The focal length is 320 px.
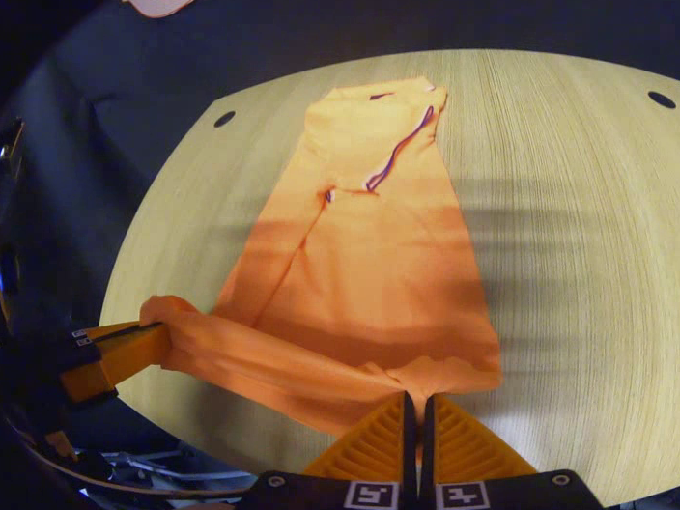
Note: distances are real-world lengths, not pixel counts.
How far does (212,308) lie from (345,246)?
174 millimetres

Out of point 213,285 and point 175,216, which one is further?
point 175,216

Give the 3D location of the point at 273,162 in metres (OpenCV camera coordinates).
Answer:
(-0.099, -0.146, 0.417)

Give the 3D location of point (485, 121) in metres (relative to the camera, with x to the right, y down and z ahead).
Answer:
(0.171, -0.197, 0.326)

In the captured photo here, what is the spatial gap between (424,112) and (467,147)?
0.088 m

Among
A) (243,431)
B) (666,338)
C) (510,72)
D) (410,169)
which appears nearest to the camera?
(666,338)

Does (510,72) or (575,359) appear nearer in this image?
(575,359)

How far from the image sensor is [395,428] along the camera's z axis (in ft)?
0.365

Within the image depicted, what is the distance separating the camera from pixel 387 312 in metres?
0.246

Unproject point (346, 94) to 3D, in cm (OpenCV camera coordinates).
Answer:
(-0.6, -30.1, 45.3)

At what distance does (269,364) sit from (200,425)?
0.216 meters

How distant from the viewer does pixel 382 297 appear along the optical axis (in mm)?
254

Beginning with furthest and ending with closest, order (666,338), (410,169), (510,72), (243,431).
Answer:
(510,72)
(410,169)
(243,431)
(666,338)

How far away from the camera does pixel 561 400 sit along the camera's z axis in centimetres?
16.3

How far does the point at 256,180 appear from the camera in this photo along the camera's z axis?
41.3 cm

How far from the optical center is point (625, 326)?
0.533ft

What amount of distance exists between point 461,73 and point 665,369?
52.9 centimetres

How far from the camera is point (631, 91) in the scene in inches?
10.42

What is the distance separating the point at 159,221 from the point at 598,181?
644mm

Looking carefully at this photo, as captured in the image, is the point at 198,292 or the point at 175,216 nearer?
the point at 198,292

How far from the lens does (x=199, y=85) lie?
0.603 metres

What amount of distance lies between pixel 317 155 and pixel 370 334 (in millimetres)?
259

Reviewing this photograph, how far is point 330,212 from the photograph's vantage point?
31.7cm
